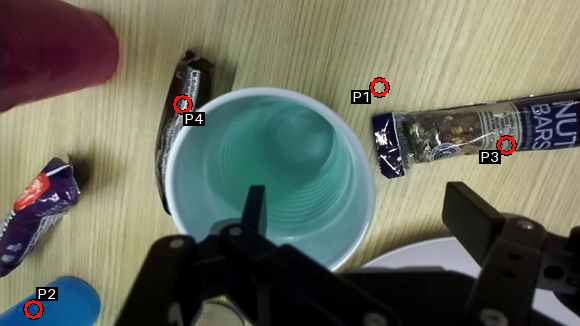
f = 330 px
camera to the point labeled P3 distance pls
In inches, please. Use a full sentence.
The point labeled P3 lies at roughly 8.8 inches from the camera.
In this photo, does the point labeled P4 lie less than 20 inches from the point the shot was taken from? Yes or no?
Yes.
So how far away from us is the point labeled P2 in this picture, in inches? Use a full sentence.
In camera coordinates, the point labeled P2 has a depth of 10.8 inches.
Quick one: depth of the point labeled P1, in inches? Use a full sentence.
Looking through the camera, the point labeled P1 is about 9.6 inches away.
